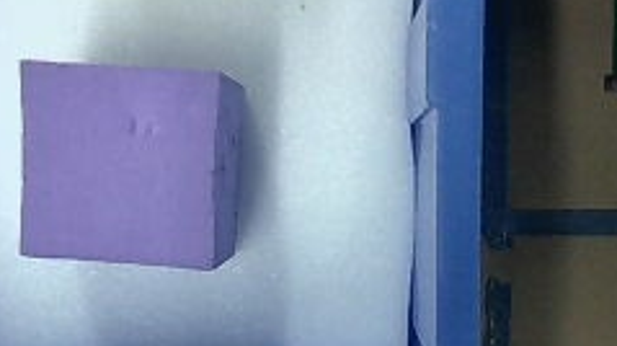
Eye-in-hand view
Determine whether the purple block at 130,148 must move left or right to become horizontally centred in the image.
Right
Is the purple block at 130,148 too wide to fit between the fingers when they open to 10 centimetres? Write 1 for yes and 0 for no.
0
